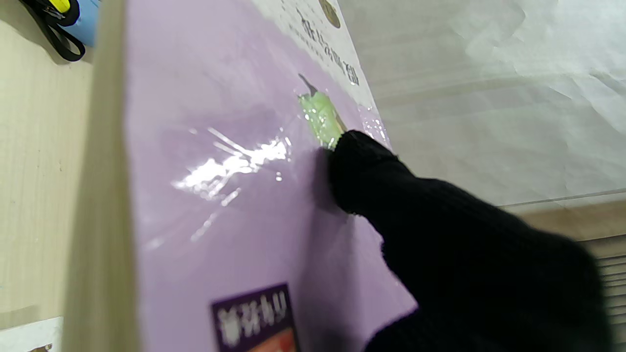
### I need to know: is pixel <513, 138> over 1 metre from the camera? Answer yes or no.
No

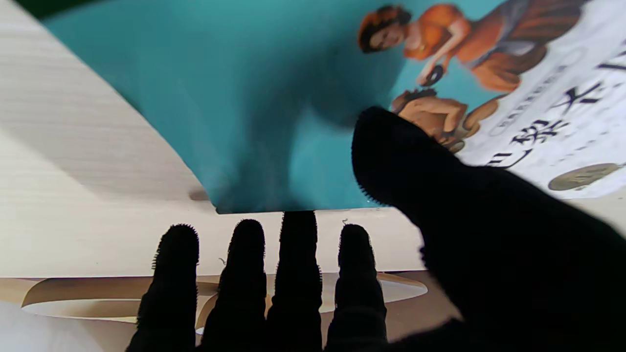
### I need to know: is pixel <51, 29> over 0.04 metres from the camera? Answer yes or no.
Yes

